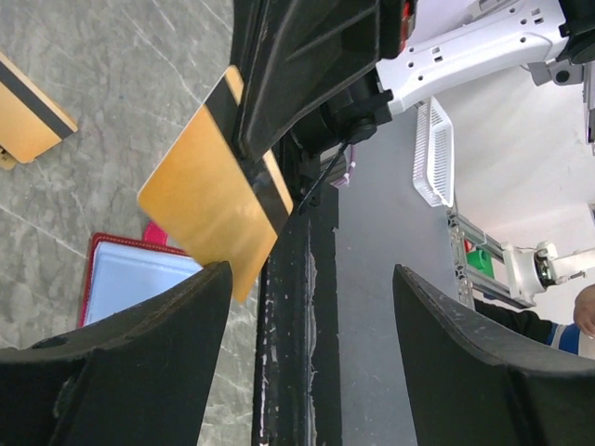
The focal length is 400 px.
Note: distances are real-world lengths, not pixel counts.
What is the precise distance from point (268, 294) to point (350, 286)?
0.15m

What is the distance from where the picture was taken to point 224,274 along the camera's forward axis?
0.469 ft

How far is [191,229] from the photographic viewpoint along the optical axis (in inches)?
5.04

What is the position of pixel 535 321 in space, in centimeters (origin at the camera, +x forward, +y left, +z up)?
(107.8, -67.1, -28.0)

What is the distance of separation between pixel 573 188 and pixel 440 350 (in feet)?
7.21

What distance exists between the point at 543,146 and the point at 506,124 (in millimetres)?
276

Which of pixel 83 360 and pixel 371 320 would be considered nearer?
pixel 83 360

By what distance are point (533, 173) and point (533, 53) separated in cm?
151.4

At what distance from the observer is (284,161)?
0.51 metres

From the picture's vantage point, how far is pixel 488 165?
5.295 ft

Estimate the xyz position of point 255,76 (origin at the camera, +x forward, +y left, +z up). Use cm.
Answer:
(13.3, 1.4, 4.8)

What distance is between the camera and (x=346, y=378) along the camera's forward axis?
1.610 feet

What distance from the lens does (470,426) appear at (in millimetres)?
68

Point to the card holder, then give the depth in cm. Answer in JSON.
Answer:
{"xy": [137, 280], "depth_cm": 34.4}

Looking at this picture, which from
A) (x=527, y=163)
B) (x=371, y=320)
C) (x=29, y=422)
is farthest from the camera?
(x=527, y=163)

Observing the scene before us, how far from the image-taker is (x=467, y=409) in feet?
0.23

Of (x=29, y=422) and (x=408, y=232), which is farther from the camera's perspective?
(x=408, y=232)

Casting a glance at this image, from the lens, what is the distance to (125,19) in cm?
42.1
